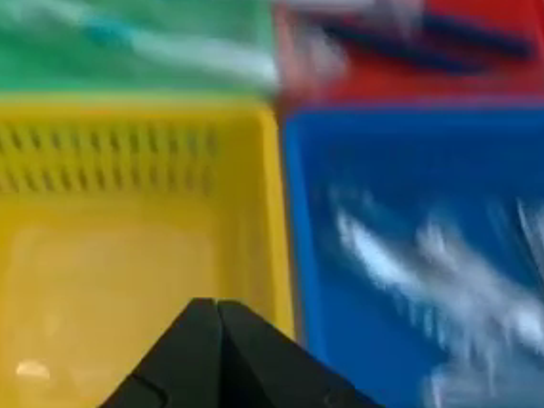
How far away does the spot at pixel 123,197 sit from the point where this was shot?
As far as I can tell, the spot at pixel 123,197 is 24.5 centimeters from the camera.

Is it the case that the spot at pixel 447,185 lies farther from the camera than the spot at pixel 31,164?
yes

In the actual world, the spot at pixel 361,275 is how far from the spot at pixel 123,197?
Measured in 3D, the distance from the spot at pixel 361,275 to the spot at pixel 123,197 is 9.8 centimeters.

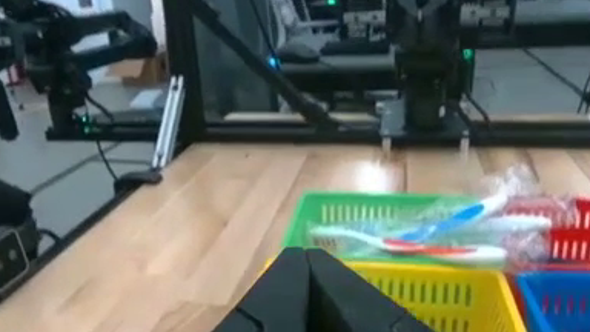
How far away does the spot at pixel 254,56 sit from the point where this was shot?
As far as I can tell, the spot at pixel 254,56 is 73.7 centimeters from the camera.

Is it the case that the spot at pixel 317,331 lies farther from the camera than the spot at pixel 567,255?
no

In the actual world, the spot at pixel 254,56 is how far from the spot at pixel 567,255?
Measured in 3D, the distance from the spot at pixel 254,56 to the spot at pixel 567,255 is 48.5 centimeters.

